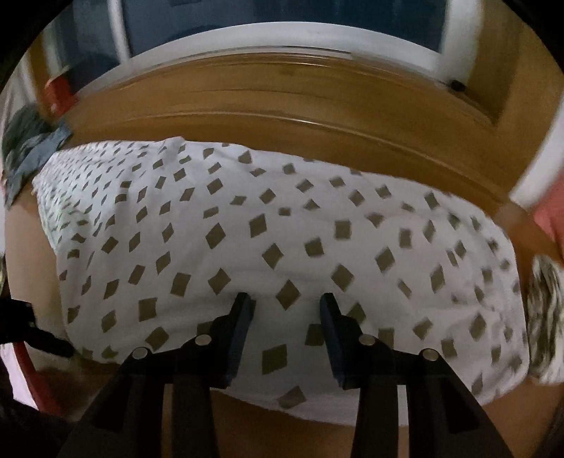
### Which is at a greater distance from the camera, the surface at (238, 342) or the surface at (348, 177)?
the surface at (348, 177)

### Report the depth value at the surface at (121, 212).
171 millimetres

### Compare the surface at (438, 355) with the surface at (234, 410): which one is closer to the camera?
the surface at (438, 355)

